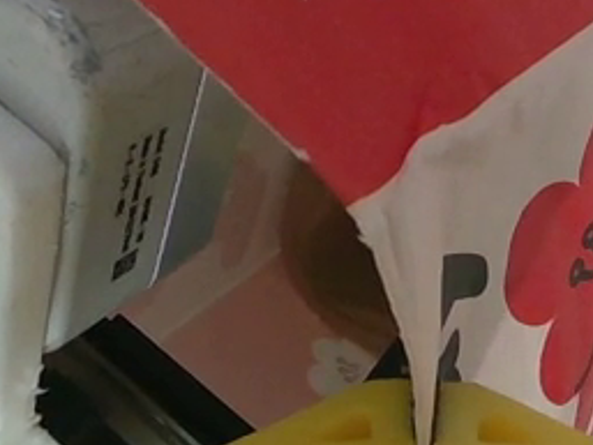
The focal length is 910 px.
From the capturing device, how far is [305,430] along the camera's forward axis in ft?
0.27

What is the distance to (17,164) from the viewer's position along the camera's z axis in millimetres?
81

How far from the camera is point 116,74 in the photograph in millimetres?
83

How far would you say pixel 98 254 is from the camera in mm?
98

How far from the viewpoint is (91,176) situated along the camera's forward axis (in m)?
0.09

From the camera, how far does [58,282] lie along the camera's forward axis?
0.315 feet

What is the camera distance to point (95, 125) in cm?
8.3

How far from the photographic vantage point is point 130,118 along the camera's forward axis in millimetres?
88

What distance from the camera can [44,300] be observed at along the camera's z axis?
0.10m
